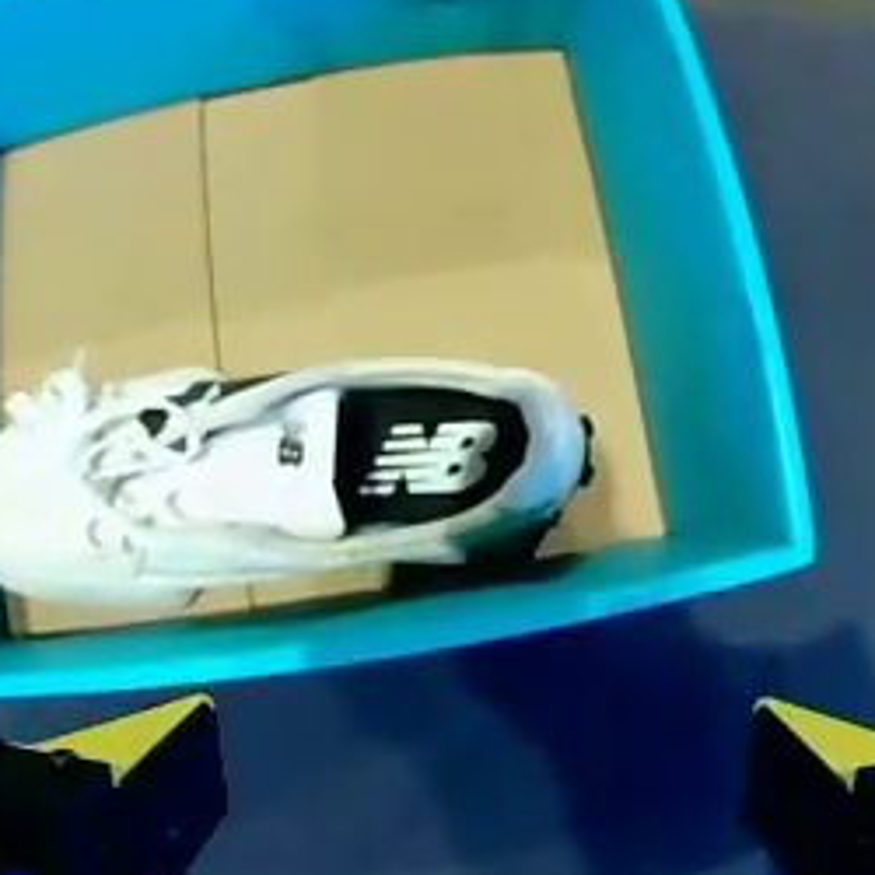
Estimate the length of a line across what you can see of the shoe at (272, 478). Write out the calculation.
True span ≈ 7.4 cm
Edges: (271, 380), (274, 580)
Span in the image = √((274 - 271)² + (580 - 380)²) = 200 px
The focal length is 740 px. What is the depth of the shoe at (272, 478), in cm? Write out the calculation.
Depth = focal length · true span / span in the image = 740 · 7.4 / 200 = 27.4 cm
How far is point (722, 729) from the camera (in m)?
0.363
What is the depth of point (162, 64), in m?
0.326
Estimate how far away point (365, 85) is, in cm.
37.6
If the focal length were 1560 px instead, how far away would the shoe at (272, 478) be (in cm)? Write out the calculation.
Depth = focal length · true span / span in the image = 1560 · 7.4 / 200 = 57.7 cm
